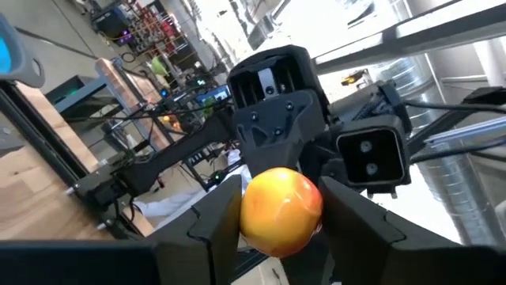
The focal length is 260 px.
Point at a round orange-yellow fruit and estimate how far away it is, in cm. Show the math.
Position in the image: (281, 206)
Edges: (260, 251), (299, 172)
Size in the image = √((299 - 260)² + (251 - 172)²) = 88 px
True size ≈ 3.1 cm
Depth = focal length · true size / size in the image = 260 · 3.1 / 88 = 9.2 cm
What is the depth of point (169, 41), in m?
5.130
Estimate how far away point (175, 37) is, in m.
5.135
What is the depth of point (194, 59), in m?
5.254
